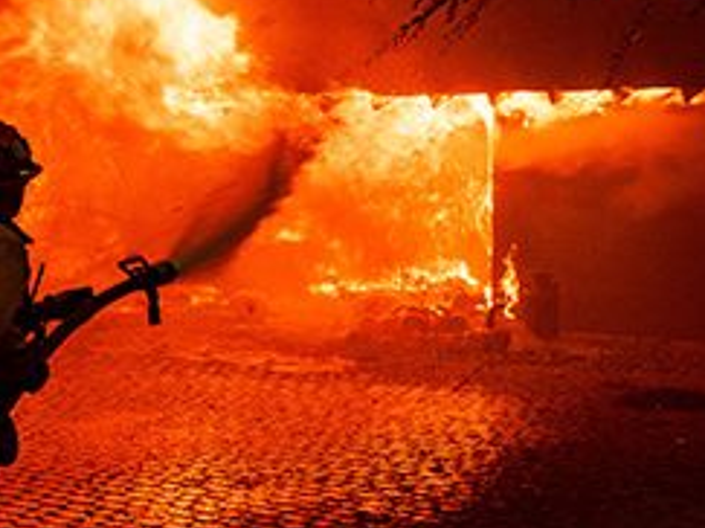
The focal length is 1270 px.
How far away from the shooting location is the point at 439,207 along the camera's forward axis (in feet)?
66.7

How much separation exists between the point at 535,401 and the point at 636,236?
4825 mm

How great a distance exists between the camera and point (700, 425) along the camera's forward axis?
11.1 m

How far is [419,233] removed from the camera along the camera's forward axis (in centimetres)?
2053

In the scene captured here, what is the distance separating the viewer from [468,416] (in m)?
11.3

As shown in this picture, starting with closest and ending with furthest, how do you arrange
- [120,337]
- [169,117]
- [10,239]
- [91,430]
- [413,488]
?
[10,239]
[413,488]
[91,430]
[120,337]
[169,117]

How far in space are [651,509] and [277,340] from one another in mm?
7868

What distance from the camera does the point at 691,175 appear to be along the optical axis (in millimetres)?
15709

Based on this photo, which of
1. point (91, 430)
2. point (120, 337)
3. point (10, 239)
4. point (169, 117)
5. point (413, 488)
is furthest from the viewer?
point (169, 117)

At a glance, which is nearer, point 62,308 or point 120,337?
point 62,308

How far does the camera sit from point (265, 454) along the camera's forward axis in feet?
32.3

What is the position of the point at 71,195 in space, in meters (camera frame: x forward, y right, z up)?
(20.12, -4.52, 1.10)

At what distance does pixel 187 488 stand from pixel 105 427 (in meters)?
2.08

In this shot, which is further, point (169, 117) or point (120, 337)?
point (169, 117)

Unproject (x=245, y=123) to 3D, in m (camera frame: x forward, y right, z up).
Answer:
(18.85, -1.62, 2.11)

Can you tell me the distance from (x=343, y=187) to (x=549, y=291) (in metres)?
5.38

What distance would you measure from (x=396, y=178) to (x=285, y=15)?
3.10 meters

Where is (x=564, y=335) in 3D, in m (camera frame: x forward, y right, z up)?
(16.30, 2.66, -0.88)

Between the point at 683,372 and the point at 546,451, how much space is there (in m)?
4.21

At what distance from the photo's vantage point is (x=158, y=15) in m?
18.8

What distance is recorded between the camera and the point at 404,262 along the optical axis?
2071cm

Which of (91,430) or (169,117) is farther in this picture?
(169,117)

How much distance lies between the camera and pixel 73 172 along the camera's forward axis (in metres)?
20.0
